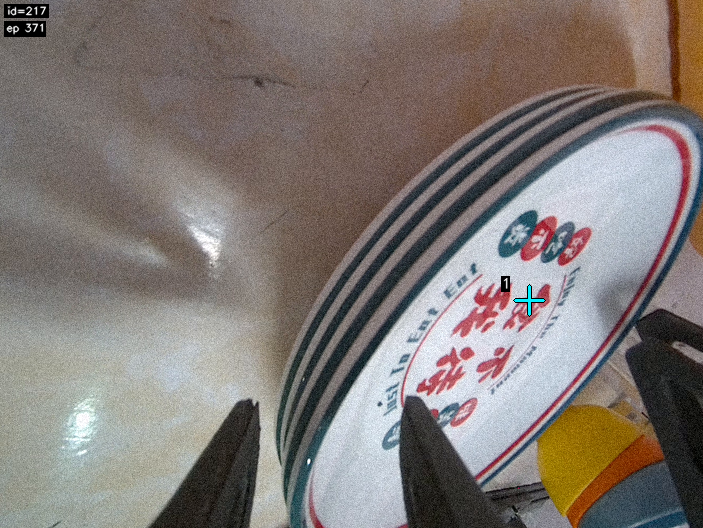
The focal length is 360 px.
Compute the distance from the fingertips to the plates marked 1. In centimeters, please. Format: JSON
{"answer_cm": 11.7}
